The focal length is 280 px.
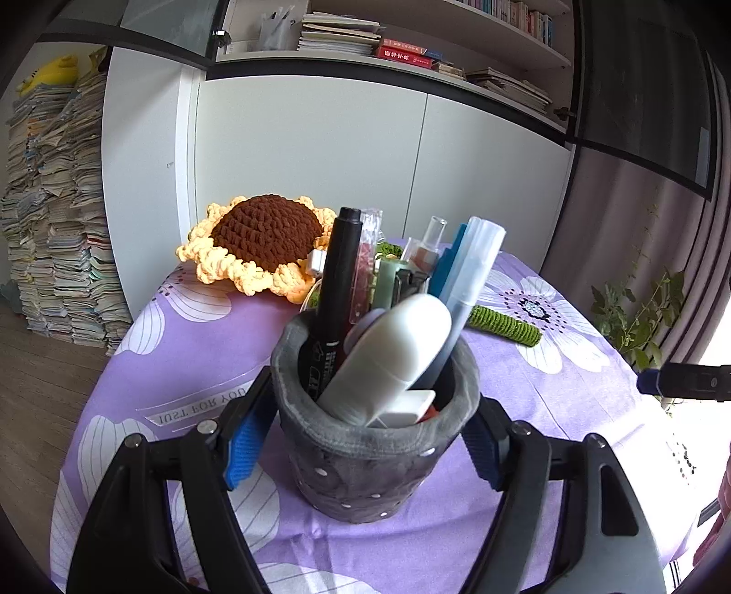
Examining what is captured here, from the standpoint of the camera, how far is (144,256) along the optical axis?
51.7 cm

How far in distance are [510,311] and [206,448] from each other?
0.349 meters

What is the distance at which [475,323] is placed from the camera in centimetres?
27.2

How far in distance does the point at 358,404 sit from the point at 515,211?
82.1 cm

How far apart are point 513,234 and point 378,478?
0.846 metres

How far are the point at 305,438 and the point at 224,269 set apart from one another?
0.703ft

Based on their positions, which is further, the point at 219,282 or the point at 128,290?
the point at 128,290

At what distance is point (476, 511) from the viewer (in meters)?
0.119

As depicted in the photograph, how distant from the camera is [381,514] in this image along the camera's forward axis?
10.4 cm

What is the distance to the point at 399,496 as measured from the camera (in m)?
0.091

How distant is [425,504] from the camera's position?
0.125 metres

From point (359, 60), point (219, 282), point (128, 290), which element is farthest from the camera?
point (128, 290)

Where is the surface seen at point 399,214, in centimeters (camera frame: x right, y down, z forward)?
(7.9, -20.6, 66.4)

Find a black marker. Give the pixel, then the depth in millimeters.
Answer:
(335, 292), 92 millimeters

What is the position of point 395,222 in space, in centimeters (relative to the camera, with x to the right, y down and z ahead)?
(7.1, -18.9, 67.1)

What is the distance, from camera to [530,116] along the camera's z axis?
1.866ft

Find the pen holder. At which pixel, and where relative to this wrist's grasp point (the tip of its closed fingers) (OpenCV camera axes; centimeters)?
[372, 460], offset (0.2, 0.8, -6.6)

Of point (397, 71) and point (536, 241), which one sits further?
point (536, 241)

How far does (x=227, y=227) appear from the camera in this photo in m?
0.264

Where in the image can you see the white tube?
(393, 356)
